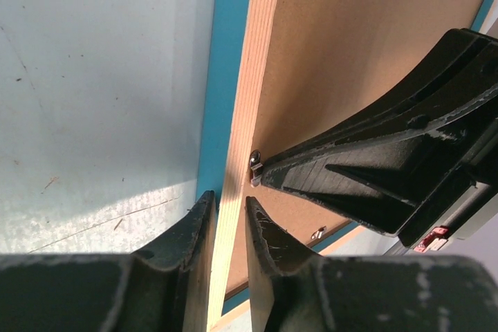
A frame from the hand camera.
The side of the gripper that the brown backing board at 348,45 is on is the right.
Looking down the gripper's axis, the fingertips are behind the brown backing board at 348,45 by 97 millimetres.
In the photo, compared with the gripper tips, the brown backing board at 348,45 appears higher.
